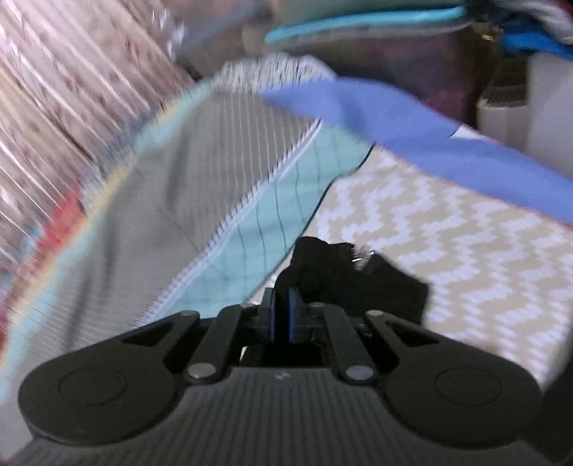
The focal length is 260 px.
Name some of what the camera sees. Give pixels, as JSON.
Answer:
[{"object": "metal zipper", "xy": [362, 259]}, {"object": "pants", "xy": [358, 283]}]

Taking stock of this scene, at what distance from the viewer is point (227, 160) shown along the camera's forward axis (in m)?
0.287

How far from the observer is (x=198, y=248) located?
264 mm

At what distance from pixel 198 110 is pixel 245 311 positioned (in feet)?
1.063

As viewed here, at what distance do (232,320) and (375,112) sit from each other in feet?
0.986

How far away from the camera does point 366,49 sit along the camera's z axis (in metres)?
0.285

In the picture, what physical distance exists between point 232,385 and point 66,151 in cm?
119.5

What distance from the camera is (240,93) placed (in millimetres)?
323

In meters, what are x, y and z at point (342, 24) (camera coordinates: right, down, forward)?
(0.079, -0.268, 0.268)

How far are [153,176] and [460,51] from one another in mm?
449

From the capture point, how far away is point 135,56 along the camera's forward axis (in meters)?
0.768

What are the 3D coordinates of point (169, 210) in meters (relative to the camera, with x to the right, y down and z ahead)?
(-0.129, -0.018, 0.283)

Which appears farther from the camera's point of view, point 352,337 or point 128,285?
point 128,285

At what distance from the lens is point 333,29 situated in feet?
0.919

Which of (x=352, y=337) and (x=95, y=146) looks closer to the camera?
(x=352, y=337)

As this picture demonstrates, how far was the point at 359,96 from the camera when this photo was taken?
290mm

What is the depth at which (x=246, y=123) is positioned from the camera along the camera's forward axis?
0.300 metres
